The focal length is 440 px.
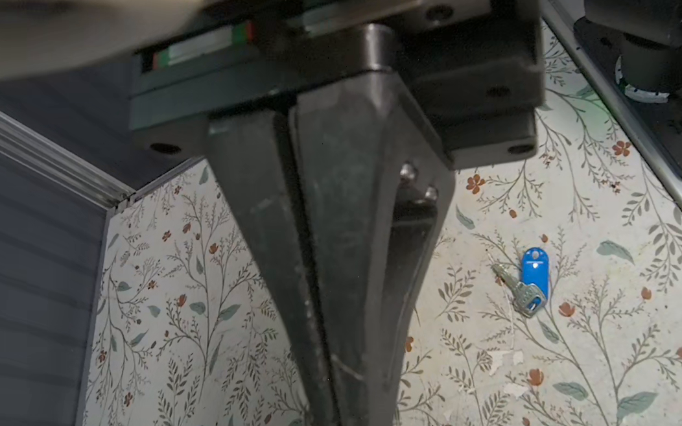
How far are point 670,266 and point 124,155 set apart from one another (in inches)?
30.66

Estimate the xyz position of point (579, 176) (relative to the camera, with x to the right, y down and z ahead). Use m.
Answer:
(0.216, -0.030, 0.385)

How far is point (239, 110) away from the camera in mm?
101

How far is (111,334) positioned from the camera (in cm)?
62.4

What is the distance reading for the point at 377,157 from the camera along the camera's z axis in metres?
0.086

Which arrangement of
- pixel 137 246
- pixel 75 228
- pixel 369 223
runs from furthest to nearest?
pixel 75 228 > pixel 137 246 > pixel 369 223

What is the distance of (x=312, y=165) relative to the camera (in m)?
0.091

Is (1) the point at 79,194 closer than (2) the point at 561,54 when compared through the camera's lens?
No

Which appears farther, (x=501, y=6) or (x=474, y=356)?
(x=474, y=356)

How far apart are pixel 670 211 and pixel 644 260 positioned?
0.143 ft

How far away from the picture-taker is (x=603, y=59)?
41.2 centimetres

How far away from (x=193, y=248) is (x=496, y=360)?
1.404 ft

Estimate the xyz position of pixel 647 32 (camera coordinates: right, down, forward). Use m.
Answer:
(0.213, -0.117, 0.296)

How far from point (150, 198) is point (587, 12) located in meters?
0.644

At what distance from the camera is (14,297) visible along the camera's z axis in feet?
2.015

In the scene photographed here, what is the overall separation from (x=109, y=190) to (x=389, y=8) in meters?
0.829

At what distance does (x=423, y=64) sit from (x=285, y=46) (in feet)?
0.104

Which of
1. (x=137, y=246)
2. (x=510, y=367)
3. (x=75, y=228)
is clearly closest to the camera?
(x=510, y=367)

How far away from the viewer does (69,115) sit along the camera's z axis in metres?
0.691

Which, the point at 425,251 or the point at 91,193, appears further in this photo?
the point at 91,193

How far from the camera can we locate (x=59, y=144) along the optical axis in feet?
2.394

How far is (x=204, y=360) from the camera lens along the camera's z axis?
51.9 centimetres

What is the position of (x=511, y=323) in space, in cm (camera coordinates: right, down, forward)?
(14.5, 8.8, 36.3)
